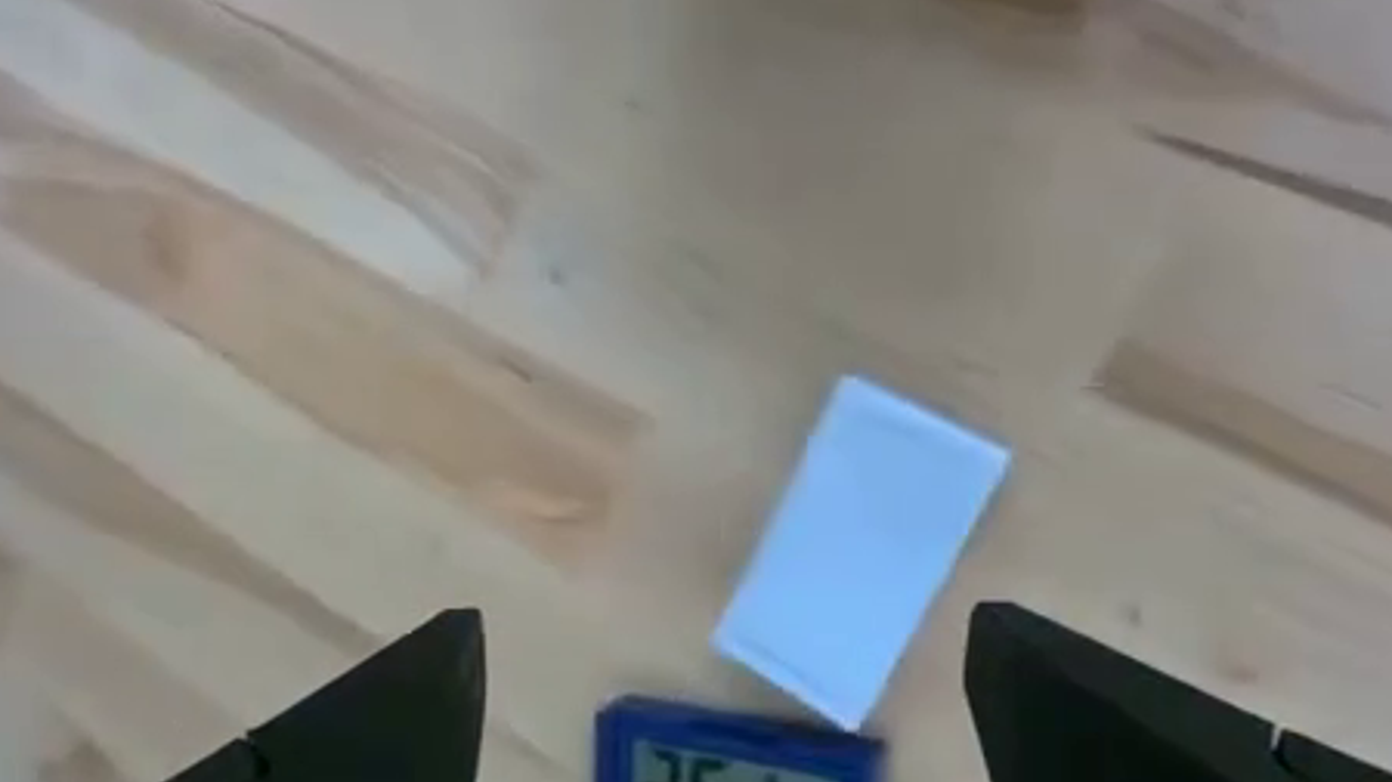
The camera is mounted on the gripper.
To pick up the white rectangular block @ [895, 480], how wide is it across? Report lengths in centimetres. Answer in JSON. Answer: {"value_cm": 3.4}
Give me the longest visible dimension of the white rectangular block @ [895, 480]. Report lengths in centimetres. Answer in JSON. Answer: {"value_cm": 6.2}
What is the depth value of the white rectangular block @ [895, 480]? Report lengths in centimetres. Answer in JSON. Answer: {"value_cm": 19.0}
